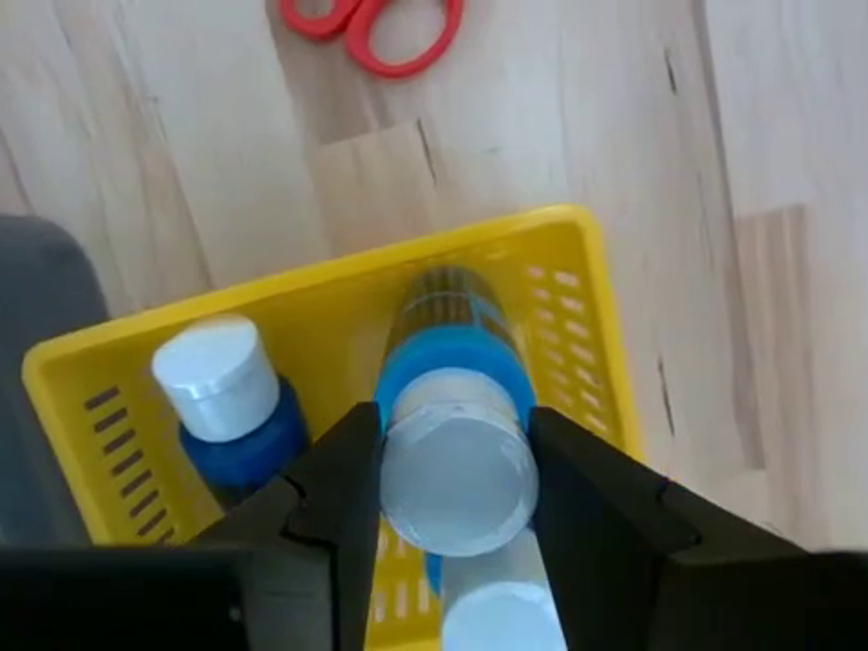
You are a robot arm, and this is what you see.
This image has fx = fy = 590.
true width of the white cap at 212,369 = 1.0 inches.
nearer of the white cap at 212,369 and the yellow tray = The white cap.
